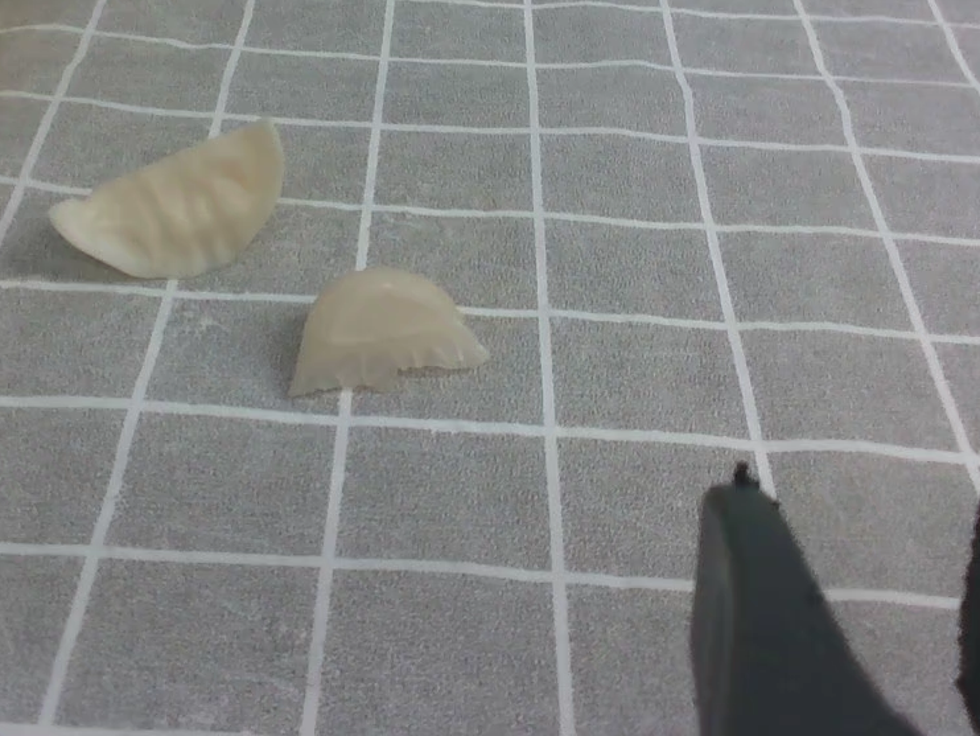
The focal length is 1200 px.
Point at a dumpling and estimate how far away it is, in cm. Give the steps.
Position in the image: (383, 333)
Endpoints: (303, 333), (465, 323)
Apparent size = √((465 − 303)² + (333 − 323)²) = 162 px
Actual size ≈ 4.1 cm
Distance from the camera = focal length × actual size / apparent size = 1200 × 4.1 / 162 = 30.4 cm
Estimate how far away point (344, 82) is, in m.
0.39
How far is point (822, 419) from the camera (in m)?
0.29
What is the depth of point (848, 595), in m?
0.25
